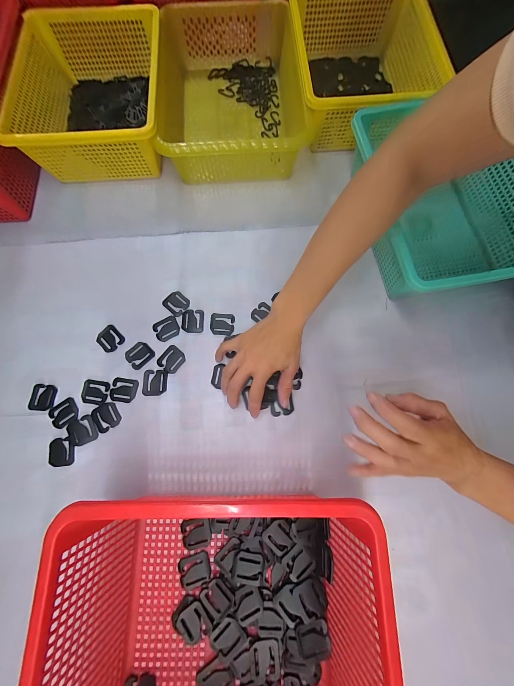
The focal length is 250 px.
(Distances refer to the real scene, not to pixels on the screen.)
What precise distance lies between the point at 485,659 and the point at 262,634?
0.283 m

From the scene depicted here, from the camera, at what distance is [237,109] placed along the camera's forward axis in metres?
0.506

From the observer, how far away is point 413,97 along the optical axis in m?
0.380

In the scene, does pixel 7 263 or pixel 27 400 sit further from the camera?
pixel 7 263

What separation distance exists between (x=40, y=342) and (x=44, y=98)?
1.663 ft

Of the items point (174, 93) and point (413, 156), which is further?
point (174, 93)

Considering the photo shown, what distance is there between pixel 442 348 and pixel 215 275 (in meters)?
0.385

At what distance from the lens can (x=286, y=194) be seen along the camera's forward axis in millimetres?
468

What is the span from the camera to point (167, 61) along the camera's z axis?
1.703 ft

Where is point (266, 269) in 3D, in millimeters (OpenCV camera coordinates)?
(16, -127, 434)

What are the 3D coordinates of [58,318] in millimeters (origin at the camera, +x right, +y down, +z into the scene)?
(-321, -40, 404)

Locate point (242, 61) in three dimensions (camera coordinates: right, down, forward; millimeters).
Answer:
(-31, -605, 538)

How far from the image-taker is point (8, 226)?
441 mm

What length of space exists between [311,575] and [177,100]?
96.1 centimetres

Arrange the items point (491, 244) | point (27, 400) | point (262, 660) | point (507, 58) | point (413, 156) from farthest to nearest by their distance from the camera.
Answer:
point (491, 244), point (27, 400), point (262, 660), point (413, 156), point (507, 58)

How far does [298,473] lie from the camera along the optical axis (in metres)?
0.350

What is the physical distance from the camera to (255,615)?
30.1 centimetres

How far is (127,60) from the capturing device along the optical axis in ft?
1.606

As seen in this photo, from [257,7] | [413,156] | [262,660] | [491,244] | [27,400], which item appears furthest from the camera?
[257,7]

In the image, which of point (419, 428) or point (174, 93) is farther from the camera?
point (174, 93)

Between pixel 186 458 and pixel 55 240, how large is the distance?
0.432 metres

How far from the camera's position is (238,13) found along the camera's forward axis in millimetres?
474

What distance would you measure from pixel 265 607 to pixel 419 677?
203 millimetres
